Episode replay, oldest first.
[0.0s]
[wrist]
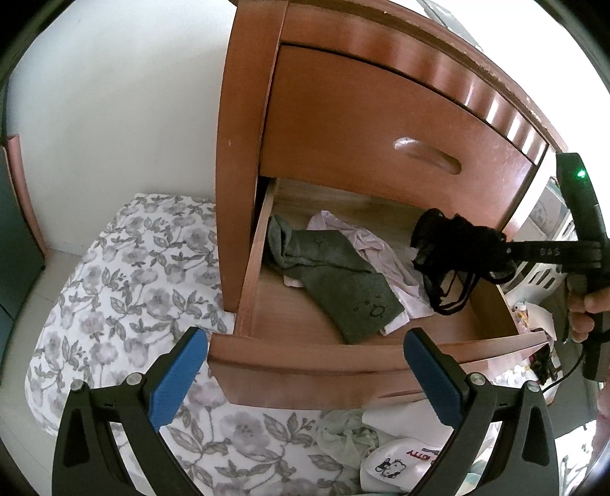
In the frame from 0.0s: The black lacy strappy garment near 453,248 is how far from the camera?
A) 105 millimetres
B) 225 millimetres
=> B)
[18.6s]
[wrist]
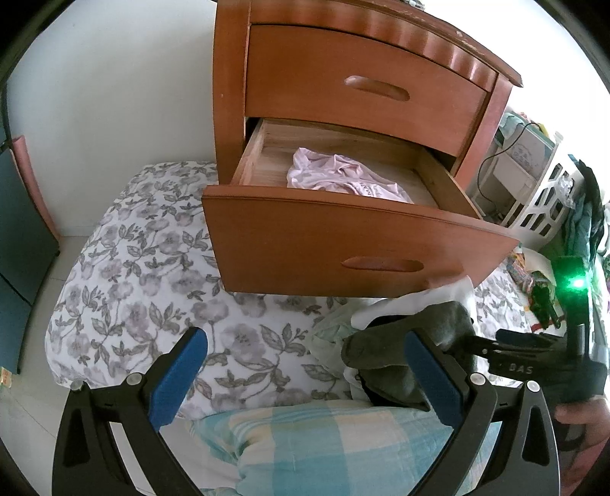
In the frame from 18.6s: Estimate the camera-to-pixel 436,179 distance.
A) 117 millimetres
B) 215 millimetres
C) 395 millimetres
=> C)
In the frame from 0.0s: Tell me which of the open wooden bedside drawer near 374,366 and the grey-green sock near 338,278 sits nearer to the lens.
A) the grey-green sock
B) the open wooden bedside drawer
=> B)
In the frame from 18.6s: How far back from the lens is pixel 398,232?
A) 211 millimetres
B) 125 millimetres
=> A)
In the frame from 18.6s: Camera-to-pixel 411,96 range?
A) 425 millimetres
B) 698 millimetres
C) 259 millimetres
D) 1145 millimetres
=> C)
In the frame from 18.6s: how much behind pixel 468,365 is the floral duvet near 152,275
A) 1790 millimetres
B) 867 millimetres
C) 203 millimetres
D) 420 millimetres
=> C)
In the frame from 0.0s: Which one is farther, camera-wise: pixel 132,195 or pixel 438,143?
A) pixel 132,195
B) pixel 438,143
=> A)
